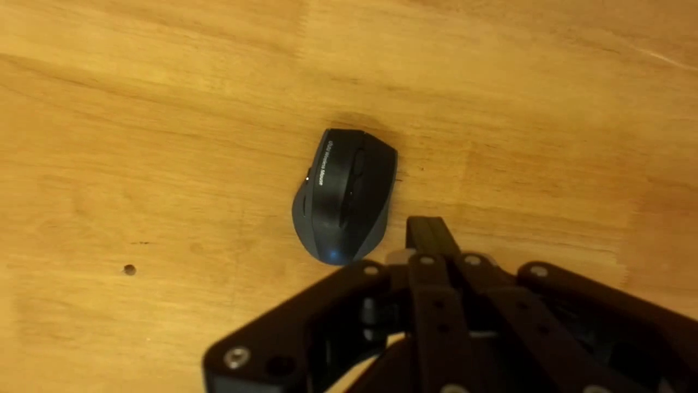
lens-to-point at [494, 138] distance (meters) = 0.287
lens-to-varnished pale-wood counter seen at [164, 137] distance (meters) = 0.274
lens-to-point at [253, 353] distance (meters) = 0.087
